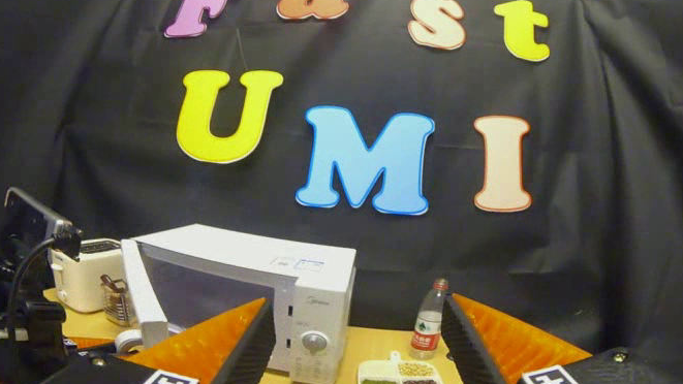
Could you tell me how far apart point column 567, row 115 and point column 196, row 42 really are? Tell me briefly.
Roughly 48.1 inches in a straight line.
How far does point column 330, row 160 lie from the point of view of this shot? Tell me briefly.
34.2 inches, roughly.
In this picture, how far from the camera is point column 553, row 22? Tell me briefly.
About 32.1 inches from the camera.
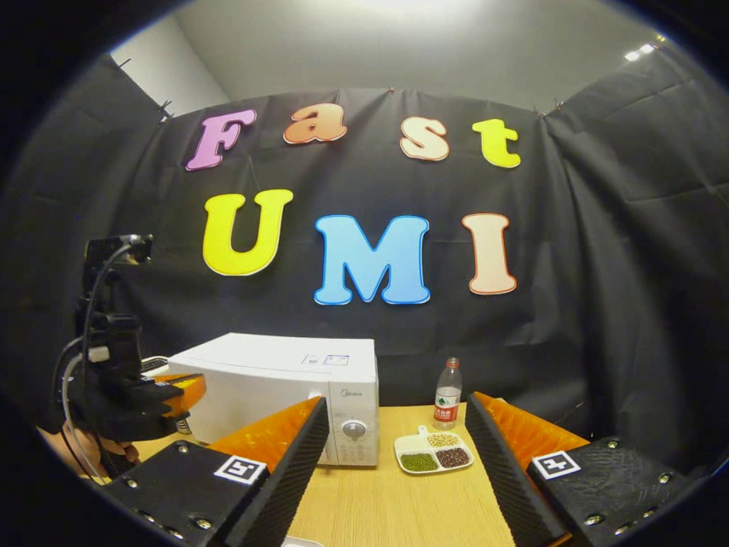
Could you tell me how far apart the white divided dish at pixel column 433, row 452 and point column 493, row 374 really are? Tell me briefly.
Roughly 16.7 inches in a straight line.
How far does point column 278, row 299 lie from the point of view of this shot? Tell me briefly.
31.5 inches, roughly.
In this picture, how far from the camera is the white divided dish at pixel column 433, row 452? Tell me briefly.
About 17.2 inches from the camera.
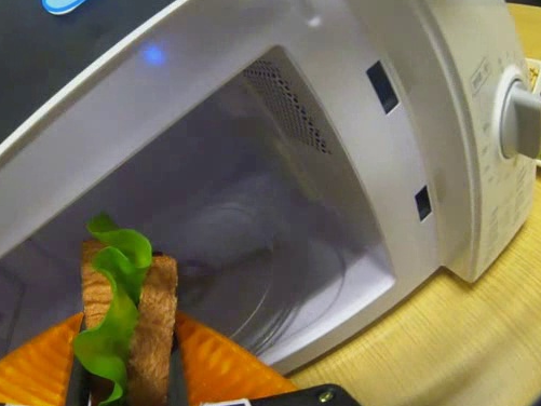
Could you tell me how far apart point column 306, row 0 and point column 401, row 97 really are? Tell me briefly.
Roughly 2.3 inches in a straight line.
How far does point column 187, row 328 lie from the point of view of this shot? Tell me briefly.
4.8 inches, roughly.
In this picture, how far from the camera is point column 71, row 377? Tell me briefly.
About 3.1 inches from the camera.
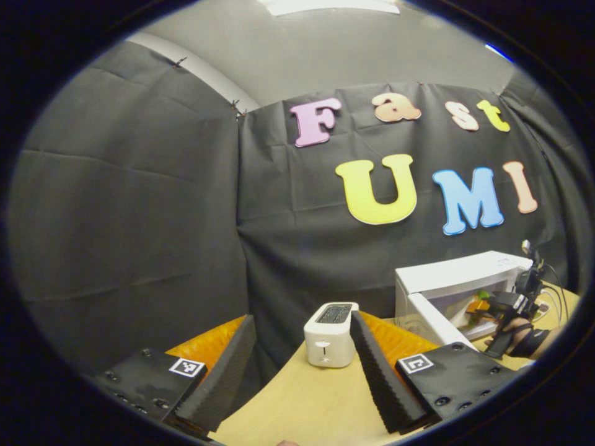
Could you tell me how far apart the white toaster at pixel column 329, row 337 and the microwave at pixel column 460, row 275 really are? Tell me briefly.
Roughly 16.1 inches in a straight line.
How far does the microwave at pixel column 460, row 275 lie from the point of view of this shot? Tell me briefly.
15.6 inches, roughly.
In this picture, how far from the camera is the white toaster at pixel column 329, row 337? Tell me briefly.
About 16.6 inches from the camera.
